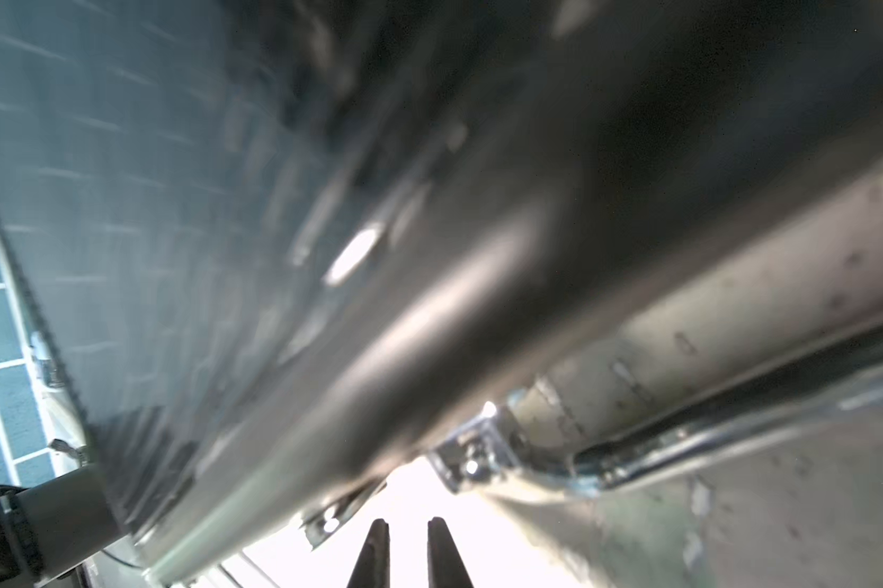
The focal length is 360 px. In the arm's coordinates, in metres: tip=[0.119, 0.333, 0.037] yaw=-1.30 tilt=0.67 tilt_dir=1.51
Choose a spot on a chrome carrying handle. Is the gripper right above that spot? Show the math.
Chrome carrying handle: pixel (712, 445)
Spot straight below the gripper: (442, 475)
Offset right in the image ≈ 0.060 m
Offset up in the image ≈ 0.033 m
Image right, in the arm's axes = (cos(yaw), sin(yaw)) = (cos(-1.30), sin(-1.30)) = (0.267, -0.964)
Image up, in the arm's axes = (-sin(yaw), cos(yaw)) = (0.964, 0.267)
Move = offset right * image right + offset up * image up = 0.060 * (0.267, -0.964) + 0.033 * (0.964, 0.267) = (0.048, -0.049) m
Goal = tip + move = (0.119, 0.333) + (0.048, -0.049) = (0.167, 0.284) m
Length of the move = sqrt(0.048^2 + (-0.049)^2) = 0.069 m
Lined up (within 0.02 m)? 0.069 >= 0.02, so no
